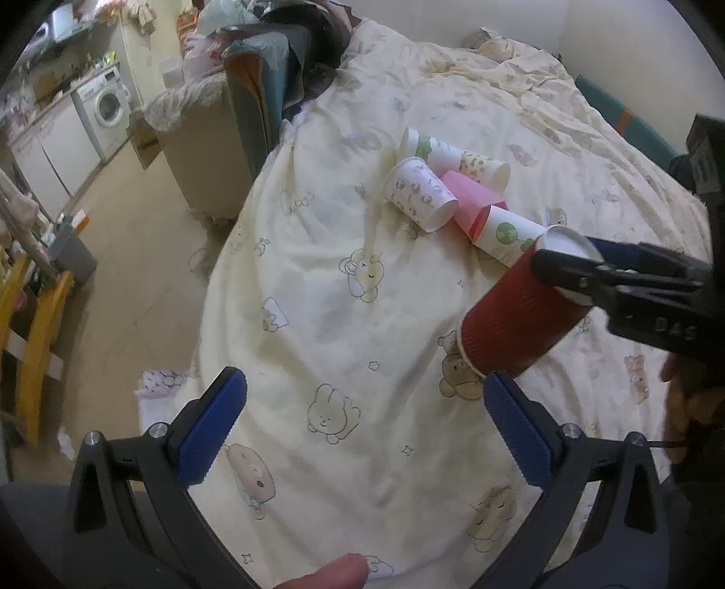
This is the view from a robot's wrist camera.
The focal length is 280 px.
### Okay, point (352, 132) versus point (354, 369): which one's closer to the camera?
point (354, 369)

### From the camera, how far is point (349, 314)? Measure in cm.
approximately 26.0 cm

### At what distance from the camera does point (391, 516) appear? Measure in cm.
approximately 14.8 cm

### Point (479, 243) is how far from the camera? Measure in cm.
approximately 29.2 cm

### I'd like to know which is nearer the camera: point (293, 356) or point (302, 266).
point (293, 356)

